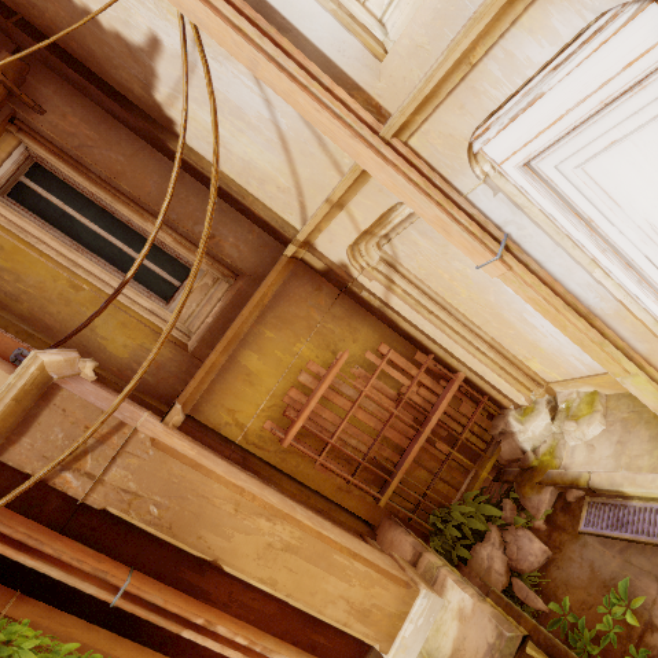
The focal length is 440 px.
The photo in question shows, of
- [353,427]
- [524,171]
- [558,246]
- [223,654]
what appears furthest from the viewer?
[353,427]

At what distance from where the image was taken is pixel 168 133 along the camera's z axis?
18.1 feet

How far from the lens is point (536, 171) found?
3.60m

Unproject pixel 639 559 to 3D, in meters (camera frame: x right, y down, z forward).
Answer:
(3.24, 2.41, 4.39)

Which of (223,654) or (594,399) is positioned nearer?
(223,654)

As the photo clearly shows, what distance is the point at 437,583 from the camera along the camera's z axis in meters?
4.71

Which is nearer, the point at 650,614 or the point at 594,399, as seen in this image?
the point at 650,614

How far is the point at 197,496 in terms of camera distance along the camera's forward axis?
3.93 metres

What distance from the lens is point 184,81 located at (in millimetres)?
3810

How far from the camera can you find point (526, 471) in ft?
20.1

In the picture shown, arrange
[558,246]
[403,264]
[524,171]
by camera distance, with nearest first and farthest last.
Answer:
[524,171] → [558,246] → [403,264]

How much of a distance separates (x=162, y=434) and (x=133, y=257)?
296 cm

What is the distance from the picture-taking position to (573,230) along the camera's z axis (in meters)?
3.75

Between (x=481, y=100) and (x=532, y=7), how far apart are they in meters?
0.66

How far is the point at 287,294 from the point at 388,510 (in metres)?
3.41

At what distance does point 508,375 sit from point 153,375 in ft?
16.0

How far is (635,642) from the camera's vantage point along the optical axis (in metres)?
4.02

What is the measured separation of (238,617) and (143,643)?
0.82 m

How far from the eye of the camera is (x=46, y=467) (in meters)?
3.54

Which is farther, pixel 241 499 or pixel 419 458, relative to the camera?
pixel 419 458

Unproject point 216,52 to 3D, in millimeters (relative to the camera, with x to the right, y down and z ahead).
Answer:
(-1058, -2628, 4239)

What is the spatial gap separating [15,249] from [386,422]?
5.08m

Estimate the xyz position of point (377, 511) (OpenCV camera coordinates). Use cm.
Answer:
(71, 262, 629)
